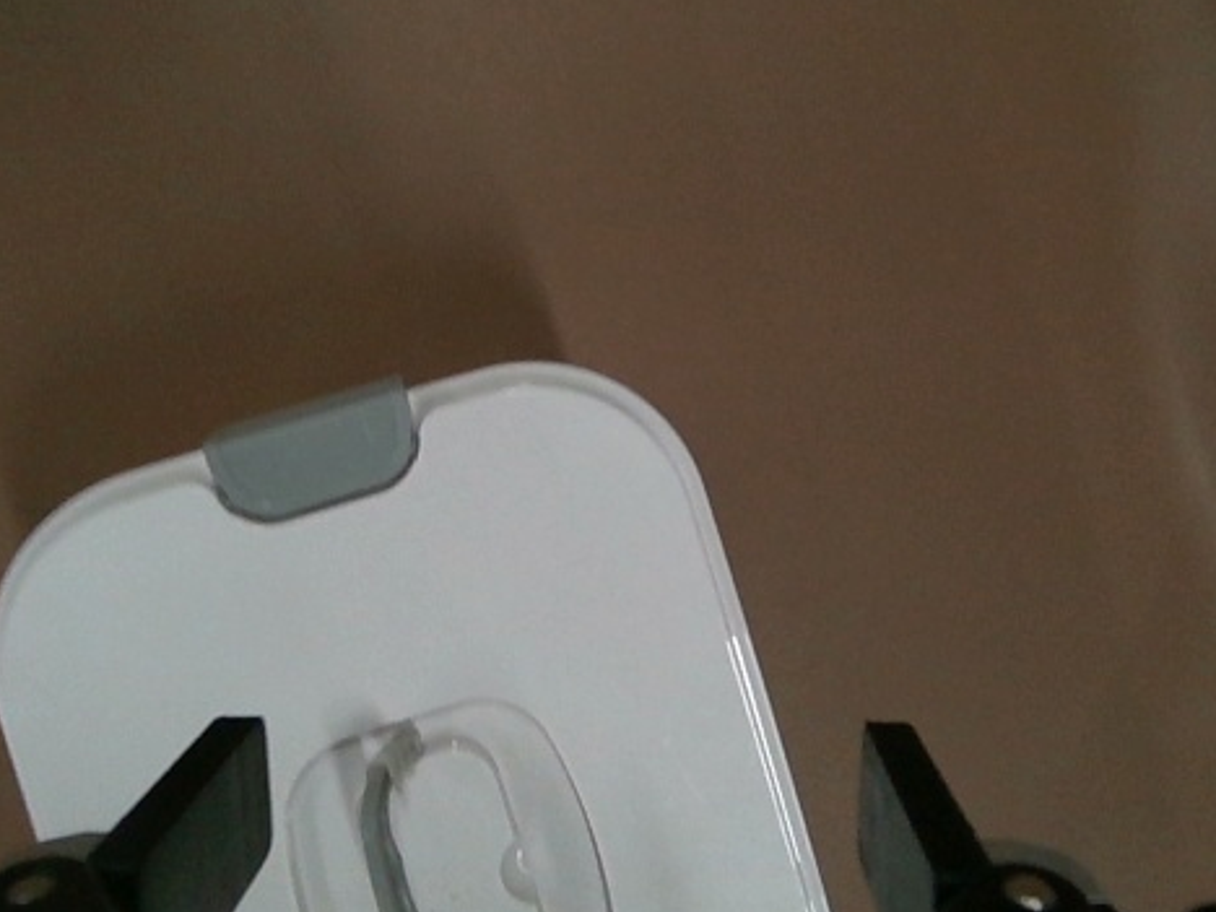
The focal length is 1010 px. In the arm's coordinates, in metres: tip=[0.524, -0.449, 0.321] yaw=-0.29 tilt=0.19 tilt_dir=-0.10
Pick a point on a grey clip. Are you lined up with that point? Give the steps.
Grey clip: at (287, 463)
Where the gripper would land: (502, 561)
Offset right in the image ≈ -0.067 m
Offset up in the image ≈ 0.035 m
Image right, in the arm's axes = (cos(yaw), sin(yaw)) = (cos(-0.29), sin(-0.29)) = (0.958, -0.286)
Image up, in the arm's axes = (-sin(yaw), cos(yaw)) = (0.286, 0.958)
Move = offset right × image right + offset up × image up = -0.067 × (0.958, -0.286) + 0.035 × (0.286, 0.958) = (-0.054, 0.053) m
Goal = tip + move = (0.524, -0.449) + (-0.054, 0.053) = (0.470, -0.396) m
Distance to move = √((-0.054)² + 0.053²) = 0.076 m
Lined up (within 0.02 m)? 0.076 ≥ 0.02, so no
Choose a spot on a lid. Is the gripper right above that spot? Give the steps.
Lid: at (458, 585)
Where the gripper would land: (502, 561)
Offset right in the image ≈ -0.014 m
Offset up in the image ≈ -0.007 m
Image right, in the arm's axes = (cos(yaw), sin(yaw)) = (cos(-0.29), sin(-0.29)) = (0.958, -0.286)
Image up, in the arm's axes = (-sin(yaw), cos(yaw)) = (0.286, 0.958)
Move = offset right × image right + offset up × image up = -0.014 × (0.958, -0.286) + (-0.007) × (0.286, 0.958) = (-0.015, -0.003) m
Goal = tip + move = (0.524, -0.449) + (-0.015, -0.003) = (0.509, -0.452) m
Distance to move = √((-0.015)² + (-0.003)²) = 0.015 m
Lined up (within 0.02 m)? 0.015 < 0.02, so yes
